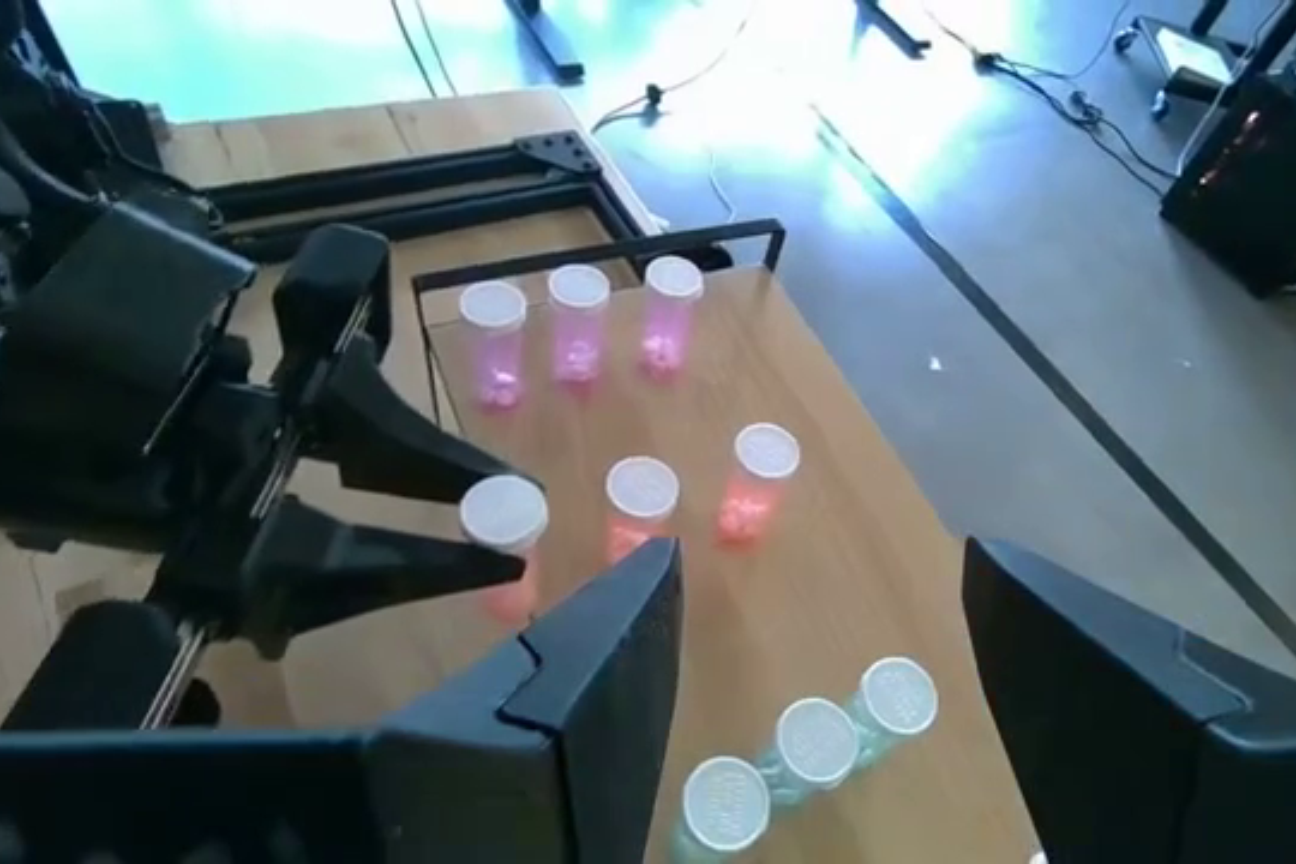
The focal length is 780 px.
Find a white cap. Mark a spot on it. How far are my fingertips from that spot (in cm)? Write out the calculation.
Where the fingertips would meet: pixel (836, 566), depth ≈ 10.9 cm
White cap: pixel (728, 802), depth ≈ 22.7 cm
Forward = object depth - fingertip depth = 22.7 - 10.9 = 11.8 cm
Right of the fingertips ≈ -2.0 cm
Down from the fingertips ≈ 8.9 cm
Straight-line distance = √(forward² + right² + down²) = √(11.8² + (-2.0)² + 8.9²) = 14.9 cm
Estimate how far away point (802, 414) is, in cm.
40.1
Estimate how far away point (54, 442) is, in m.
0.185
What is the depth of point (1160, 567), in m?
1.690
